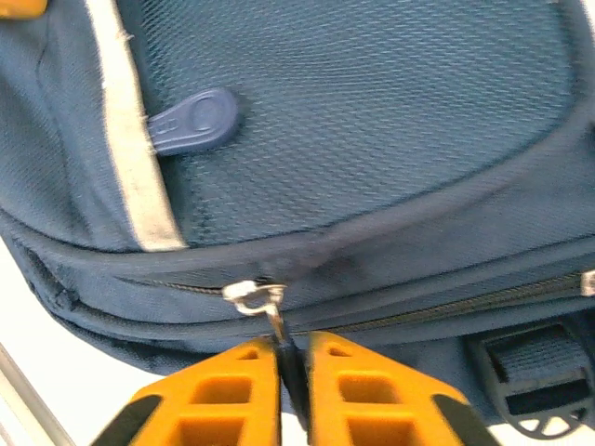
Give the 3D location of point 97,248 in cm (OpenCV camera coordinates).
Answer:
(-5.3, 0.7, 9.8)

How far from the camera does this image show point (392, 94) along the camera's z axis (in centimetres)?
8.4

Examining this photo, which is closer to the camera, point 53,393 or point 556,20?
point 556,20

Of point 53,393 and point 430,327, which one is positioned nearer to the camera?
point 430,327

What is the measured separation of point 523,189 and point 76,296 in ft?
0.47

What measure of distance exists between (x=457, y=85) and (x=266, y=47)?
0.05 meters

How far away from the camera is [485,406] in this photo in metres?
0.12

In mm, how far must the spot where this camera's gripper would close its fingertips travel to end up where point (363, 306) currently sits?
21

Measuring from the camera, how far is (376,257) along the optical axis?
9.4cm

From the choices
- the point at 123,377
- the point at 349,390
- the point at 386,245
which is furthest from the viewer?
the point at 123,377

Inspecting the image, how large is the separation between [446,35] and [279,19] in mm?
42

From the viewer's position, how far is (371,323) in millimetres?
108

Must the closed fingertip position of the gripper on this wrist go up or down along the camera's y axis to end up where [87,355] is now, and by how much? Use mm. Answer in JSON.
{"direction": "down", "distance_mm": 46}

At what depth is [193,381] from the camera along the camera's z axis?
0.230 feet

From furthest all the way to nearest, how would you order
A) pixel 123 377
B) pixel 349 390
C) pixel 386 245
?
pixel 123 377 > pixel 386 245 > pixel 349 390

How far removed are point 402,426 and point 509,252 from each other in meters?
0.06

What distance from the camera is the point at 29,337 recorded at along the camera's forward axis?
229mm

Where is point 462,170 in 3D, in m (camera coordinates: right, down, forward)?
(0.037, -0.011, 0.080)

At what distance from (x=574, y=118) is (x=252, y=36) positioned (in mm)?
78

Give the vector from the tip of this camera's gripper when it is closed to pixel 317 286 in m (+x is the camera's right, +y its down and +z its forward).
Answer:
(0.005, -0.016, 0.005)

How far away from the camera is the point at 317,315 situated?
0.10 meters

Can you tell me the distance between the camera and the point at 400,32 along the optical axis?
8.4cm

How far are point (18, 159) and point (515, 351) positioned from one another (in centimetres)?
16.0

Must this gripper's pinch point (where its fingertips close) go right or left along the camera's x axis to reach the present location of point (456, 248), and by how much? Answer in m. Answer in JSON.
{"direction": "right", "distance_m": 0.041}

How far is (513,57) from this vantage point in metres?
0.08

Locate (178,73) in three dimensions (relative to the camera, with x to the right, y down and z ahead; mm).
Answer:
(-32, -40, 100)

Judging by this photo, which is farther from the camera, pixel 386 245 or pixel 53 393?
pixel 53 393
